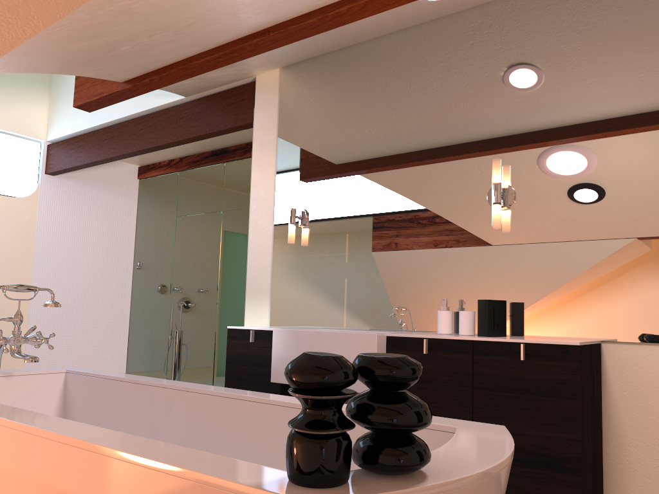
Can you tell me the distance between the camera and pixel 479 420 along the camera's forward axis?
2309 millimetres

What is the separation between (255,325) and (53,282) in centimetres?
288

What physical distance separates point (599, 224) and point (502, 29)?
112 cm

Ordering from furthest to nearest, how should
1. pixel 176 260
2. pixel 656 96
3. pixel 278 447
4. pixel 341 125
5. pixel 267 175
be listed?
pixel 176 260 → pixel 267 175 → pixel 341 125 → pixel 656 96 → pixel 278 447

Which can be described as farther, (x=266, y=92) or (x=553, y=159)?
(x=266, y=92)

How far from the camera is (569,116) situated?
2572 millimetres

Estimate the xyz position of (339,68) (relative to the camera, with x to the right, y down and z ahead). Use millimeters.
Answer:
(60, -1207, 3418)

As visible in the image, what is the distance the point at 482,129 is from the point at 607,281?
95 centimetres

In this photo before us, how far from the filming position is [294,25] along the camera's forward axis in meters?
2.24

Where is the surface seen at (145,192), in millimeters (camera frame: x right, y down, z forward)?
(-1992, -844, 6183)

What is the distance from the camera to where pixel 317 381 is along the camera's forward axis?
0.89m

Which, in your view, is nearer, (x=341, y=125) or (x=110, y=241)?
(x=341, y=125)

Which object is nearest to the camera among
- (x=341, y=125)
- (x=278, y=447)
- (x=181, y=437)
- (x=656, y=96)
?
(x=278, y=447)

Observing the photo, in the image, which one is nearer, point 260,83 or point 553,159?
point 553,159

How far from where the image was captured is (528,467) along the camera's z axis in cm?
219

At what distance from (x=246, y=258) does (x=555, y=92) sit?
10.5ft

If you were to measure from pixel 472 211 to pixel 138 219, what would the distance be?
4.42m

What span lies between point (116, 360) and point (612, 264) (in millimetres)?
5065

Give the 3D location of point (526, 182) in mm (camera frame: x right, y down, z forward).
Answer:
(913, -403, 2648)

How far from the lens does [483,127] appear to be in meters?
2.81

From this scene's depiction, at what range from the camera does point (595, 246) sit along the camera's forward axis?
95.9 inches

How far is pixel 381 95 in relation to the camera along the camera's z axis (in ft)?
10.5

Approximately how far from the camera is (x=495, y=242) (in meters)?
2.70
